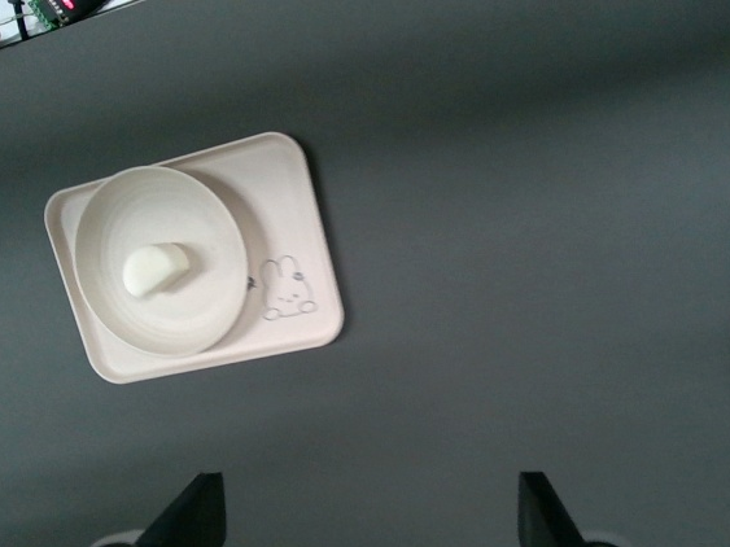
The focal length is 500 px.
Operator: Which way must the bun move to reach the tray at (x=294, y=209), left or right?
a: left b: right
Robot: b
Operator: Is the bun over 60mm across?
a: No b: Yes
Robot: a
Operator: Where the plate at (x=204, y=318) currently is, that's where the bun at (x=156, y=271) should go; what's the move in the camera's left/right, up/down and forward/back directions?
a: left: 30mm, down: 46mm, forward: 47mm b: left: 30mm, up: 46mm, forward: 47mm c: right: 30mm, down: 46mm, forward: 47mm d: right: 30mm, up: 46mm, forward: 47mm
Robot: c
